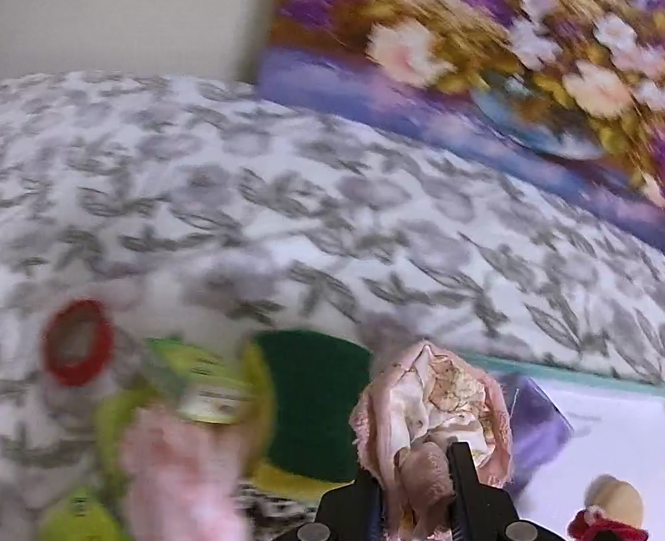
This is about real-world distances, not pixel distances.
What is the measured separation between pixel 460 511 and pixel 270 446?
0.113 metres

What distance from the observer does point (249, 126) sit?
42.1cm

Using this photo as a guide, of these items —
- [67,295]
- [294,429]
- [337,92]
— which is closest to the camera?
[294,429]

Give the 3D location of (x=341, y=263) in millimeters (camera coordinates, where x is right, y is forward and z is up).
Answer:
(7, 327, 6)

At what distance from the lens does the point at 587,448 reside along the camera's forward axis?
0.253 meters

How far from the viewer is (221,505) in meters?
0.151

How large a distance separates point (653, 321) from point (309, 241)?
0.377 metres

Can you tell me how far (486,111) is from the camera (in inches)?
16.04

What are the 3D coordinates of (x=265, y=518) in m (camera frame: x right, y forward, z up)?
(-0.037, 0.170, -0.115)

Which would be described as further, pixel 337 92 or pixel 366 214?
pixel 337 92

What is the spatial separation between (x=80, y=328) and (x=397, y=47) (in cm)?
38.5

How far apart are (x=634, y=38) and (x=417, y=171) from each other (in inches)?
11.22

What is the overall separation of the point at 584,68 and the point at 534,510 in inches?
16.68

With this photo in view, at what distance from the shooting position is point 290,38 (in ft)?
1.325

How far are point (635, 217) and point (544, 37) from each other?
0.261m

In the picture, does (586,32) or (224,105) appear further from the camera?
(224,105)

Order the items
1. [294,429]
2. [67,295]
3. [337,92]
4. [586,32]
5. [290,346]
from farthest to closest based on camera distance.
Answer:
[337,92], [586,32], [67,295], [290,346], [294,429]

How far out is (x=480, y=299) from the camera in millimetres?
327

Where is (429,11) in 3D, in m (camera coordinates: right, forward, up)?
(0.081, 0.352, 0.269)

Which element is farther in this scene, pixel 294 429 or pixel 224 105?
pixel 224 105

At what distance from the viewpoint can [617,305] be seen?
1.163 ft

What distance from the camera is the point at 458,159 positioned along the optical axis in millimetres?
443

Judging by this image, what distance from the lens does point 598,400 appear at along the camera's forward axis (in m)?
0.281
